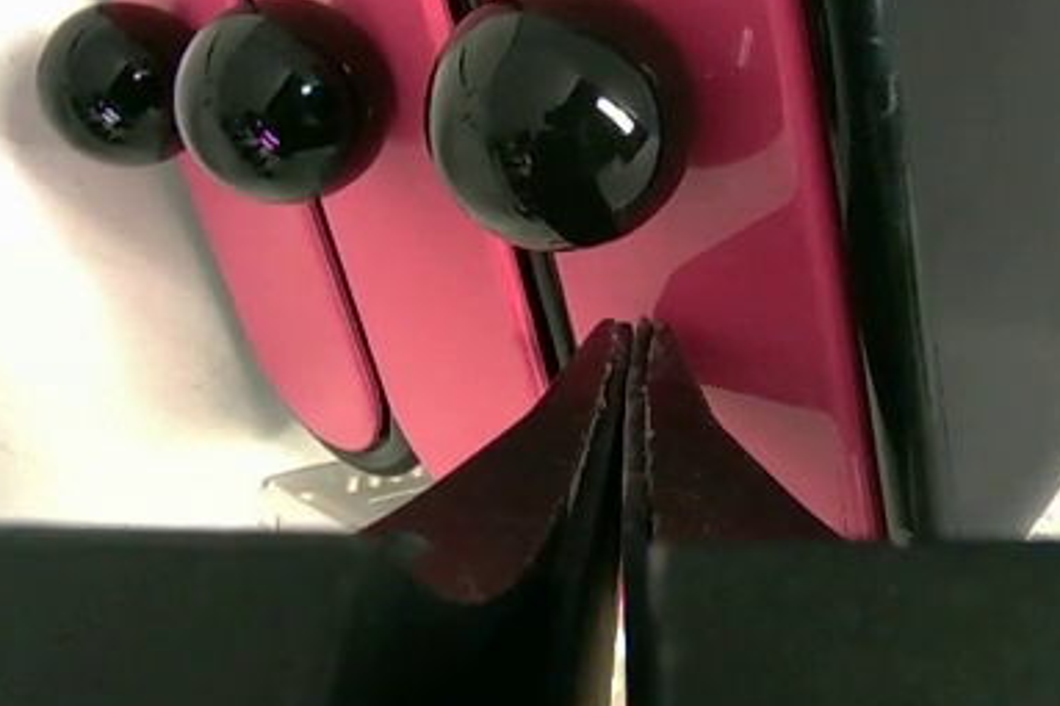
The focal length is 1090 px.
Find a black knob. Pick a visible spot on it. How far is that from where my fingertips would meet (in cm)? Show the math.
Where the fingertips would meet: at (632, 344), depth ≈ 14.9 cm
Black knob: at (546, 112), depth ≈ 11.4 cm
Forward = object depth - fingertip depth = 11.4 - 14.9 = -3.5 cm
Right of the fingertips ≈ -0.8 cm
Down from the fingertips ≈ -2.8 cm
Straight-line distance = √(forward² + right² + down²) = √((-3.5)² + (-0.8)² + (-2.8)²) = 4.6 cm
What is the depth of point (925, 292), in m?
0.125
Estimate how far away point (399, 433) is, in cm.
22.4
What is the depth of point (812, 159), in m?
0.118
